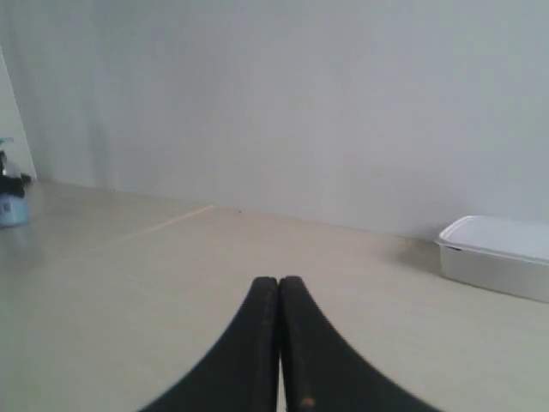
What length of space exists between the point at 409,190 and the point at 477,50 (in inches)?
10.06

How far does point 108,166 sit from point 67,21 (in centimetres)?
46.3

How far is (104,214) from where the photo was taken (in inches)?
47.53

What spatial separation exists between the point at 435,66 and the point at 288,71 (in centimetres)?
29.5

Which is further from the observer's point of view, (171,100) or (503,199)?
(171,100)

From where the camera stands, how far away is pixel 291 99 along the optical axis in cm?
87.4

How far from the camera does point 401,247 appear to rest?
0.756 m

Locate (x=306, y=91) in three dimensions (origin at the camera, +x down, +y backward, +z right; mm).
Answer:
(-196, -843, 66)

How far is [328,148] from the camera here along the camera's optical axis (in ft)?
2.808

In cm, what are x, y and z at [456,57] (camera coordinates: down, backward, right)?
(-19.9, -64.5, 27.7)

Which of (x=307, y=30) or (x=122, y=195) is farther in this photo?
(x=122, y=195)

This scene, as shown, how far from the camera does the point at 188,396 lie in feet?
0.211

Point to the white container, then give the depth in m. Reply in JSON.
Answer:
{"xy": [501, 257], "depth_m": 0.555}

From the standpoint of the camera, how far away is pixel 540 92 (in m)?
0.584

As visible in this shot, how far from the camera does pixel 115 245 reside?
94.1 centimetres

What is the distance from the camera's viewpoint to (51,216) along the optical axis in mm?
1241

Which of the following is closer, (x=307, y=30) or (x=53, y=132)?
(x=307, y=30)

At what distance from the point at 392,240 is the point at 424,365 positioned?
0.352 metres
